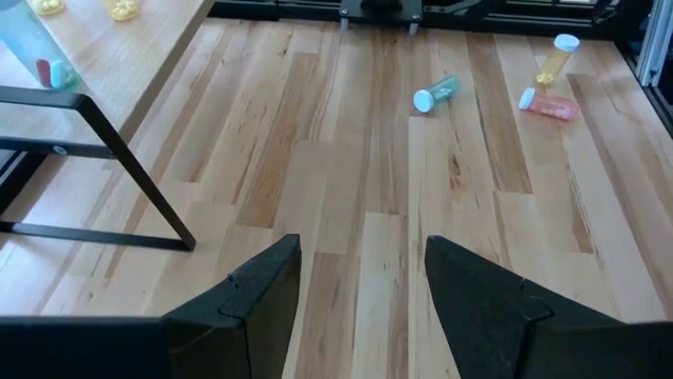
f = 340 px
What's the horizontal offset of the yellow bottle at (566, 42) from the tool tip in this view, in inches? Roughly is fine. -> Right 10 inches.
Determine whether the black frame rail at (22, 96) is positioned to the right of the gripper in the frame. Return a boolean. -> False
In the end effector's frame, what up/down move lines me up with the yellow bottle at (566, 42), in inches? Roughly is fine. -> Up 3 inches.
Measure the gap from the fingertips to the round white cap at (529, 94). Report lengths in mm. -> 398 millimeters.
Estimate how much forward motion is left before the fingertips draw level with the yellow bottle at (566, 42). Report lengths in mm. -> 344 millimeters.
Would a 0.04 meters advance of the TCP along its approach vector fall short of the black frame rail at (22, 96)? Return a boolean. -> True
